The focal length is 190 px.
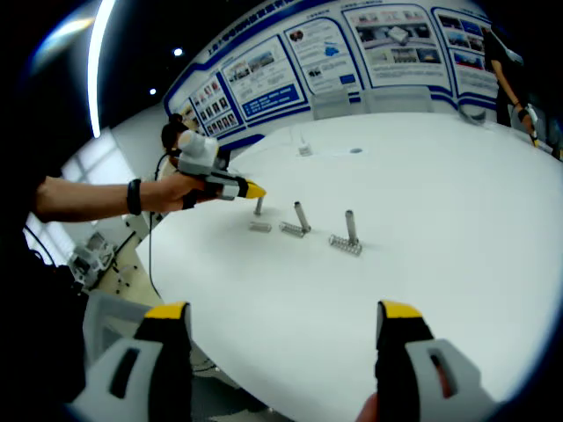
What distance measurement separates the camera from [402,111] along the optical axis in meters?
0.741

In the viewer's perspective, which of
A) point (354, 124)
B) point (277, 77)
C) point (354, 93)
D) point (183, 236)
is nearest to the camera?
point (183, 236)

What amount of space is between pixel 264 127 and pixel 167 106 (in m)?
2.938

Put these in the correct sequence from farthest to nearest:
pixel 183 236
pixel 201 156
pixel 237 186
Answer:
pixel 183 236
pixel 237 186
pixel 201 156

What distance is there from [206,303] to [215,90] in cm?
335.5

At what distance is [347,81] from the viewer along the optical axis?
1572mm

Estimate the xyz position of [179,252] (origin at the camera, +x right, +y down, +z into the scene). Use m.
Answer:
(-0.272, 0.091, 0.420)

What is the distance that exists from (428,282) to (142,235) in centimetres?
286.0

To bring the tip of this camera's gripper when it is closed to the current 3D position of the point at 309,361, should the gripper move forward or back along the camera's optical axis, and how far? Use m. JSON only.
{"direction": "forward", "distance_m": 0.028}

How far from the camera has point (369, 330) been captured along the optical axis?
0.157m

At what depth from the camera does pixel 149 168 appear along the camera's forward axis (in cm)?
340.5

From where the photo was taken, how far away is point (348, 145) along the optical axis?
55.4 cm

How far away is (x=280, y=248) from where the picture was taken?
309 millimetres

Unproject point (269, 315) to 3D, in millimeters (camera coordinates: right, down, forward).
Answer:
(-19, 127, 217)

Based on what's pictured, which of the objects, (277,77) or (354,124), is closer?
(354,124)

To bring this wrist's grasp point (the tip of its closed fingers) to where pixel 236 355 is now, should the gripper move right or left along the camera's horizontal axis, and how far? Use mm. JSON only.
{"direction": "left", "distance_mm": 65}

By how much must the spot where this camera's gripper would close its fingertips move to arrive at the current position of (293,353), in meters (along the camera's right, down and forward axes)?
(0.006, 0.091, 0.041)

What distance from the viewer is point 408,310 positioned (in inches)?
3.10

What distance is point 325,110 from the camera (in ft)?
5.725

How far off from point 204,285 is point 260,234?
14.7 cm

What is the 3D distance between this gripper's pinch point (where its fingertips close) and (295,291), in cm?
11.5

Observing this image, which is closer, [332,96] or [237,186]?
[237,186]

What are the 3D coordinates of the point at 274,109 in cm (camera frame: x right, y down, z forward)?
(-14.8, -154.7, 231.4)

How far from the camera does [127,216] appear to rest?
153.6 cm

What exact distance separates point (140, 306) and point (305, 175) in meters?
0.494

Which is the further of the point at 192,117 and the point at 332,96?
the point at 192,117

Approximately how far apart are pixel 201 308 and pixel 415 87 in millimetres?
1243
